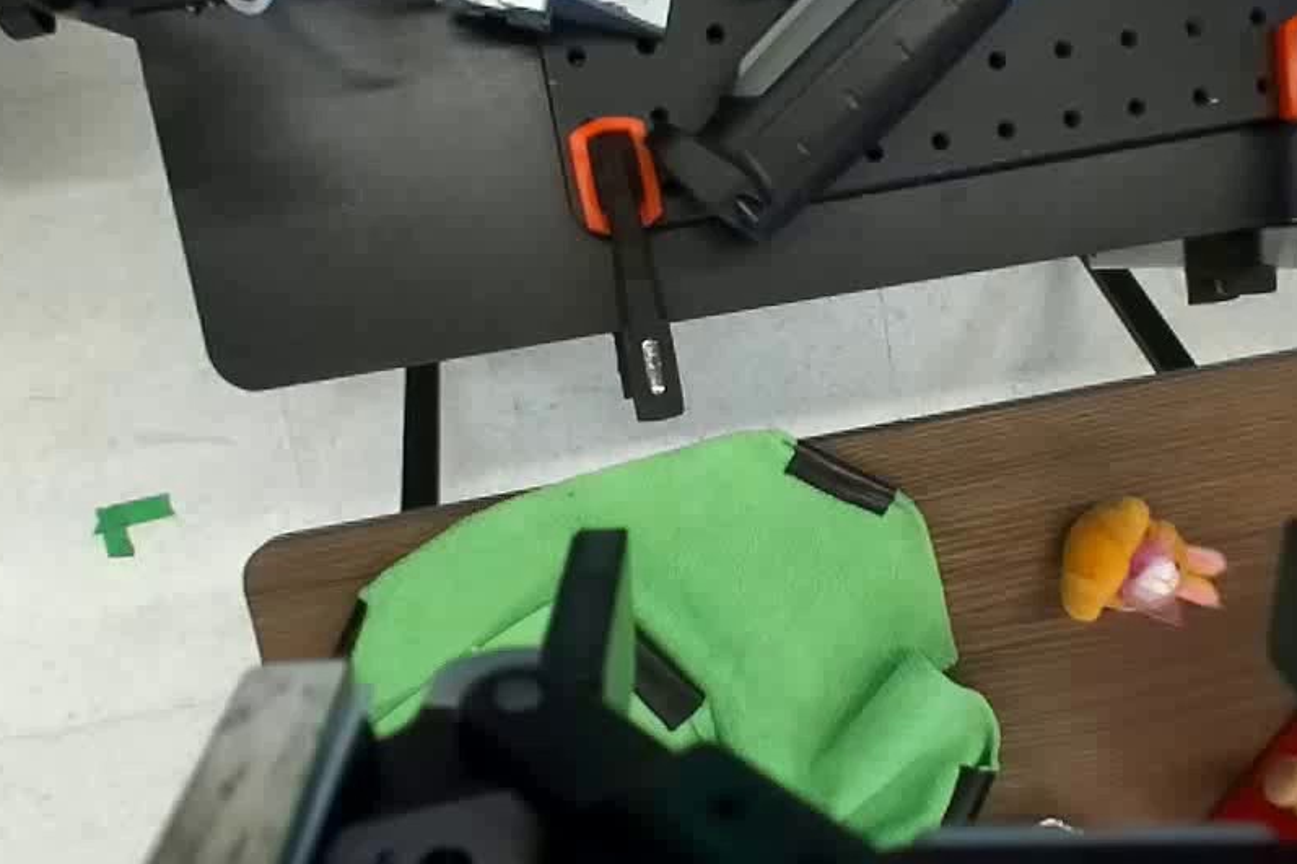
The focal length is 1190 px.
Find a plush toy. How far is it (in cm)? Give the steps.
Location: (1130, 563)
Endpoints: (1064, 558), (1226, 563)
Size in pixels = sqrt((1226 - 1064)^2 + (563 - 558)^2) = 162 px
Actual size: about 7.3 cm
Depth = focal length * actual size / size in pixels = 1190 * 7.3 / 162 = 53.6 cm
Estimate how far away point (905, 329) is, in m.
1.29
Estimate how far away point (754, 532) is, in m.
0.53
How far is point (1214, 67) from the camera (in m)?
0.51
